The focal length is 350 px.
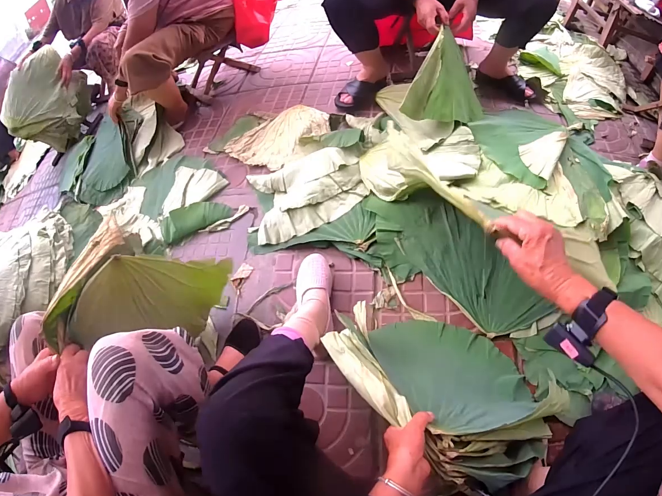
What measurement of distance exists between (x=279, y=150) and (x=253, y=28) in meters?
0.518

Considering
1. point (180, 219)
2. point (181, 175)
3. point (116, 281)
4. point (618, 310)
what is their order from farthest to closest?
point (181, 175), point (180, 219), point (116, 281), point (618, 310)

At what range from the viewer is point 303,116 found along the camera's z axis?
1.013m

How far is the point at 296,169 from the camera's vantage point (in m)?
0.911

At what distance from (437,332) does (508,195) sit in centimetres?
33.0

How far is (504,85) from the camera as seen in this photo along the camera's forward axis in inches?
40.56

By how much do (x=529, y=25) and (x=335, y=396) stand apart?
1.134 m

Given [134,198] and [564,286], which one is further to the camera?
[134,198]

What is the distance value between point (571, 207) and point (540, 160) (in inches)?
5.30

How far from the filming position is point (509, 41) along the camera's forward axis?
0.845 meters

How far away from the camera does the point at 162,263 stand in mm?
630

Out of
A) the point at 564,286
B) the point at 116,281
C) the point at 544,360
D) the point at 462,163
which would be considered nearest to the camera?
the point at 564,286

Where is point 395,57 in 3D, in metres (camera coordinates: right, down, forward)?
(0.206, -0.755, 1.199)

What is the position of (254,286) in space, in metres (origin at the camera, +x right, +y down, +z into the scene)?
(-0.190, 0.090, 0.831)

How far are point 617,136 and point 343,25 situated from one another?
0.993 m

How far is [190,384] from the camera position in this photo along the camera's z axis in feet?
1.509

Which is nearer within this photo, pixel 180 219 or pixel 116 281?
pixel 116 281

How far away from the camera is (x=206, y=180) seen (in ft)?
3.235

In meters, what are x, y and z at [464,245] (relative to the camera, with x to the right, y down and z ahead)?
(0.294, -0.008, 0.728)

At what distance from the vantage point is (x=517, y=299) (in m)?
0.655

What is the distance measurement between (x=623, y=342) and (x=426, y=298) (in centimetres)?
49.5

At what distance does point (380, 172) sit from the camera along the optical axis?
0.827 metres

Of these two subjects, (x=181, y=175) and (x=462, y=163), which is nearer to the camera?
(x=462, y=163)
